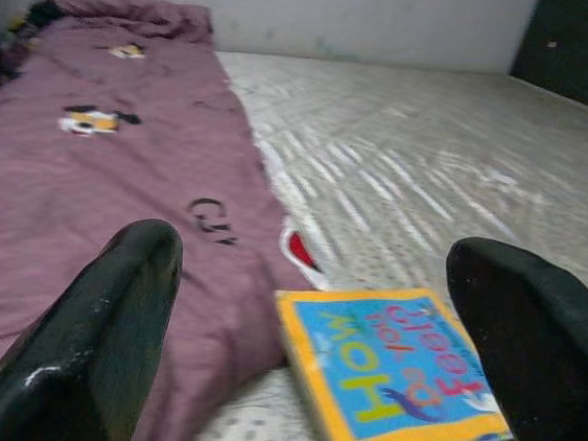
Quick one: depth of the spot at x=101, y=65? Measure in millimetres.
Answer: Approximately 928 mm.
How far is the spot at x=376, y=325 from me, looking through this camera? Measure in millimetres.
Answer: The camera is 391 mm from the spot at x=376, y=325.
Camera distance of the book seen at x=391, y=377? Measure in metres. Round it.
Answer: Depth: 0.34 m.
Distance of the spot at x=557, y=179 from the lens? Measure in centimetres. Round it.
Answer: 83 cm, roughly.
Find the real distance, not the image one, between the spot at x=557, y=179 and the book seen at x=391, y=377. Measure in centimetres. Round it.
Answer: About 69 cm.
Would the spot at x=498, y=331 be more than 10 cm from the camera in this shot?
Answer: Nope
